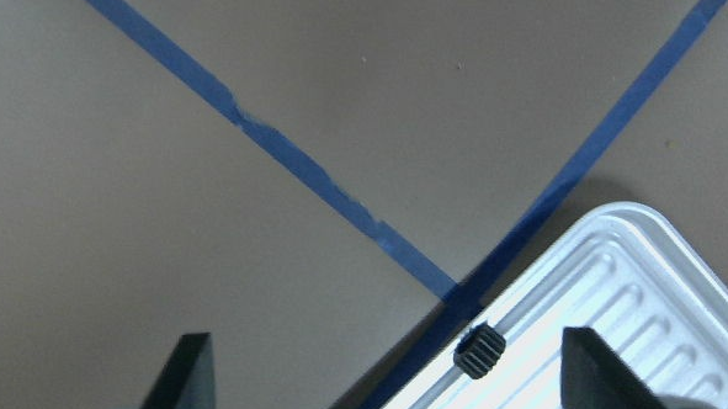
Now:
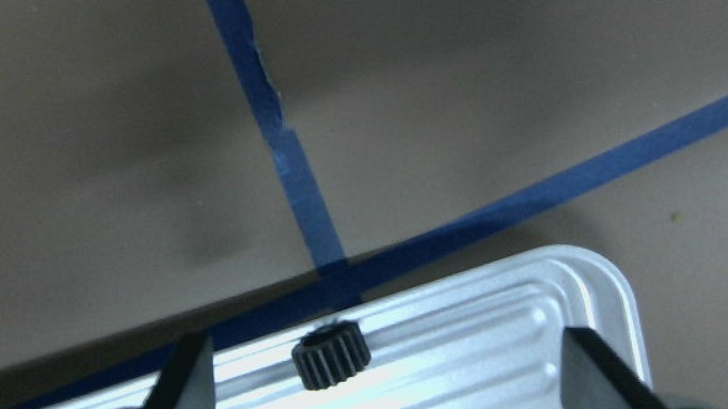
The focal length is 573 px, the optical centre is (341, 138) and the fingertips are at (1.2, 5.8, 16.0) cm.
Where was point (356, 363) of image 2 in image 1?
[498, 349]
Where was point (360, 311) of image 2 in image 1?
[484, 314]
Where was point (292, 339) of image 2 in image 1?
[449, 352]
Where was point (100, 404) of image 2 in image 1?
out of view
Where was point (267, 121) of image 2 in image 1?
[363, 224]
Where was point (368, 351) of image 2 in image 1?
[502, 337]
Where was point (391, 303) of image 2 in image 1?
[502, 299]
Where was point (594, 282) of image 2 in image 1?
[633, 217]
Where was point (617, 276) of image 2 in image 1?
[645, 209]
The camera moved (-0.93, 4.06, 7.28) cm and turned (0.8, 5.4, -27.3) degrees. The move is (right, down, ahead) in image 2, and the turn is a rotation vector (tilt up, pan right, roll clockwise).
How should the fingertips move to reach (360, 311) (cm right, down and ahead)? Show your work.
In image 1: (484, 314)
Lens distortion: small
Without the rotation = (484, 314) rotated by (-0.8, -5.4, 27.3) degrees = (333, 354)
Shift in y = 354 - 311 = 43 px
Pixels from centre = 354 - 138 = 216 px
Depth = (focal length · move down - pixels from centre · move ahead) / shift = (573 · 4.06 - 216 · 7.28) / 43 = (2326.38 - 1572.48) / 43 = 753.9 / 43 = 17.5 cm
Right of the camera = (x - centre x) · depth / focal length = (360 - 341) · 17.5 / 573 = 0.6 cm
Down from the camera = (y - centre y) · depth / focal length = (311 - 138) · 17.5 / 573 = 5.3 cm
From the fingertips = (right, down, depth) - fingertips = (0.6, 5.3, 17.5) - (1.2, 5.8, 16.0) = (-0.6, -0.5, 1.5) cm
Between the fingers? no
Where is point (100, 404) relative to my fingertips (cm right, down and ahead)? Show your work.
In image 1: out of view, so can't triangulate
Depth ≈ 16.9 cm
Right of the camera = (x - centre x) · depth / focal length = (100 - 341) · 16.9 / 573 = -7.1 cm
Down from the camera = (y - centre y) · depth / focal length = (404 - 138) · 16.9 / 573 = 7.8 cm
From the fingertips = (right, down, depth) - fingertips = (-7.1, 7.8, 16.9) - (1.2, 5.8, 16.0) = (-8.3, 2.0, 0.9) cm
Between the fingers? no
